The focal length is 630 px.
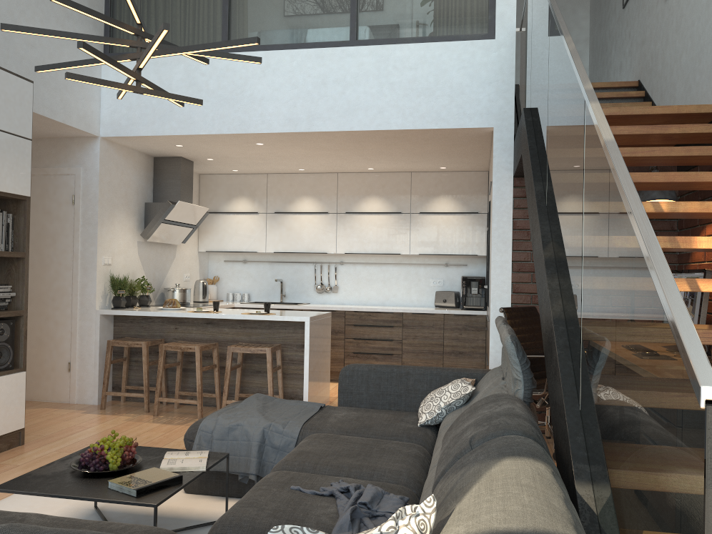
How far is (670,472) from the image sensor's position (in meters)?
1.00

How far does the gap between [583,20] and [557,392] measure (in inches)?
322

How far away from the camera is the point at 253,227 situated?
758 cm

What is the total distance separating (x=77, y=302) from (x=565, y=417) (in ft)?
16.2

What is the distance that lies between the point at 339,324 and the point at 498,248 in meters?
2.58

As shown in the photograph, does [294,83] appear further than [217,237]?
No

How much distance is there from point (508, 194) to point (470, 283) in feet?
6.75

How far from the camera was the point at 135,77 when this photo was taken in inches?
108

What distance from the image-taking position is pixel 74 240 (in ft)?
18.7

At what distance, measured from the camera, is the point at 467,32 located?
16.8ft

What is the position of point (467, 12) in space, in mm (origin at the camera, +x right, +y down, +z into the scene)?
(904, -2055, 5132)

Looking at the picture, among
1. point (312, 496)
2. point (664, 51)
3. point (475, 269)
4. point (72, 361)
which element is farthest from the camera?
point (475, 269)

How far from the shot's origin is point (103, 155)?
226 inches

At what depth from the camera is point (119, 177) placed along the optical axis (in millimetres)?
6005

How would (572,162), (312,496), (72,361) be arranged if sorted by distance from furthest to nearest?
1. (72,361)
2. (312,496)
3. (572,162)

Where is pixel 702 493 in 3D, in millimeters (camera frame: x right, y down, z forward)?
(469, 307, 860)

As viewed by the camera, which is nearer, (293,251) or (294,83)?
(294,83)

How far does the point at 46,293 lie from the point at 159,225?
1.22 metres

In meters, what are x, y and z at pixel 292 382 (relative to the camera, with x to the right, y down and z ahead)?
(-0.56, 1.01, 5.54)

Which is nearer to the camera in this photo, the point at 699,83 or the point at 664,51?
the point at 699,83

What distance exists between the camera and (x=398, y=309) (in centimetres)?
696

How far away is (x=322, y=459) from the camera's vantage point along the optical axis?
2.71 meters

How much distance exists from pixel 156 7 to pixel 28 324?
3.10 meters
